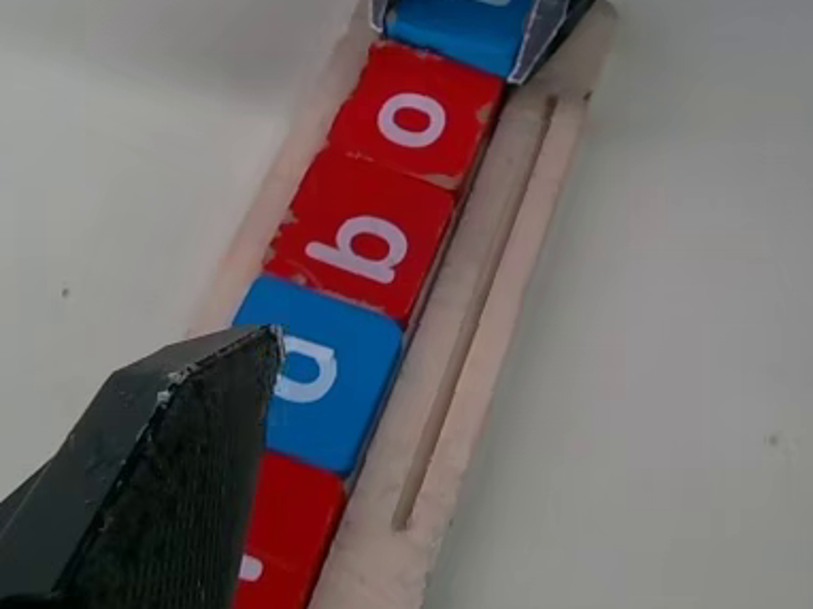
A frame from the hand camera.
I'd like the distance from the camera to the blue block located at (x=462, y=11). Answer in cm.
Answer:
19.0 centimetres.
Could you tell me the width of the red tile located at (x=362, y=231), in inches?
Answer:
1.2 inches.
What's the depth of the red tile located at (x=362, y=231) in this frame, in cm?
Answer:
16.9 centimetres.
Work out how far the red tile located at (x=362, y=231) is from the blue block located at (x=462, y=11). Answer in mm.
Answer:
59 millimetres.
